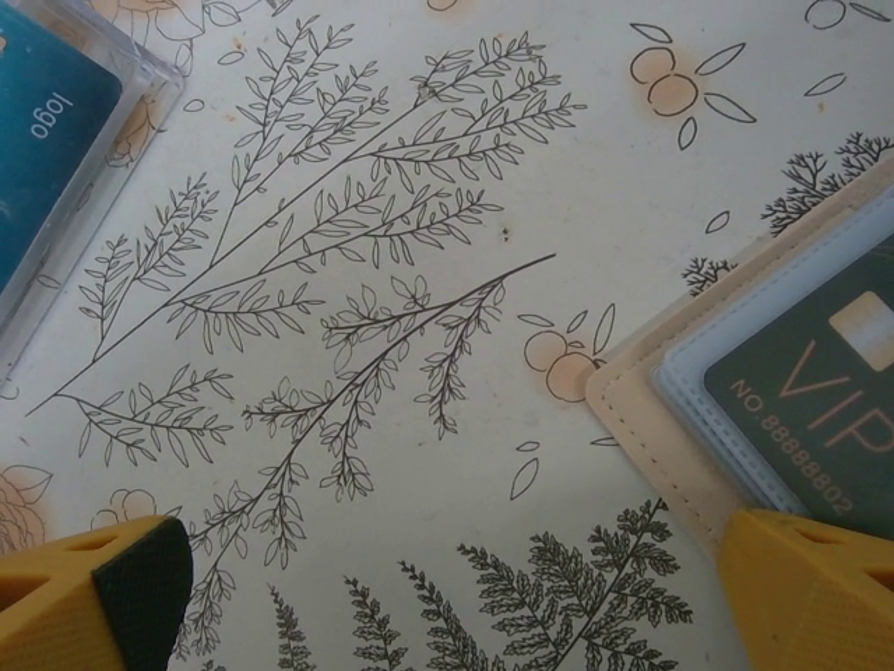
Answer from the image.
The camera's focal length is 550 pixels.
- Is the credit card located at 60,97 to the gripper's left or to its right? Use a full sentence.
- In this image, the credit card located at 60,97 sits on the gripper's left.
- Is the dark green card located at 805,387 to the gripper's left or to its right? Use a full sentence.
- In this image, the dark green card located at 805,387 sits on the gripper's right.
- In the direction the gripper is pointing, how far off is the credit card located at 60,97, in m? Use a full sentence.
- The gripper's remaining advance to be level with the credit card located at 60,97 is 0.073 m.
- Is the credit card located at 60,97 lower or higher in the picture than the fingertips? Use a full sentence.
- In the picture, the credit card located at 60,97 appears higher than the fingertips.
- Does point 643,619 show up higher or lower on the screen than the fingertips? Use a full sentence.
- Point 643,619 is lower in the image.
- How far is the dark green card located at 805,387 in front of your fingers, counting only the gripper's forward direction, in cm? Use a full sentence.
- The forward offset of the dark green card located at 805,387 from the gripper's fingertips along the tool axis is 0.9 cm.
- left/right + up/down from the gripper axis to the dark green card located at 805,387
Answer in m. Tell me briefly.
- It's 0.058 m to the right and 0.025 m up.
